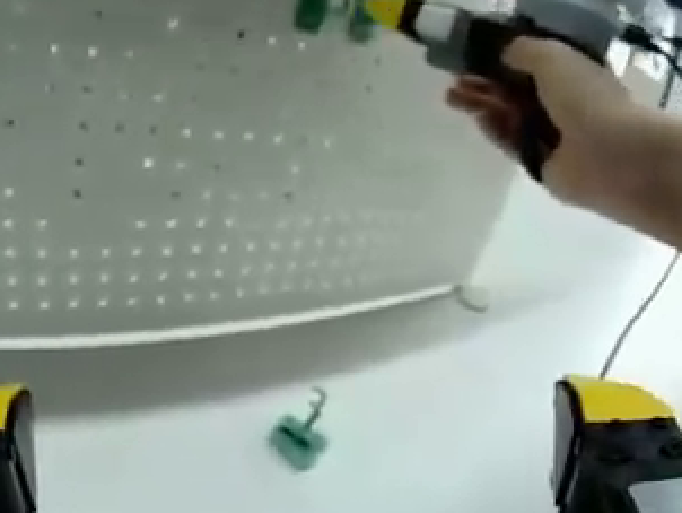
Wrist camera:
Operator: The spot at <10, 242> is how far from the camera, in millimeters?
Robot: 294 millimeters.
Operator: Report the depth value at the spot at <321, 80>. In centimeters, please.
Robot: Estimated at 36.7 centimeters.
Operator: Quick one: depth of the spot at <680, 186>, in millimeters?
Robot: Its depth is about 187 millimeters.
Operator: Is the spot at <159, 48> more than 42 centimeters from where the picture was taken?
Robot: Nope.
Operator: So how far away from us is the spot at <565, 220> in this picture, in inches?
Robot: About 45.3 inches from the camera.
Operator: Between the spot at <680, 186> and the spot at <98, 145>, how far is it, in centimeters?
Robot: Straight line: 35.2 centimeters.
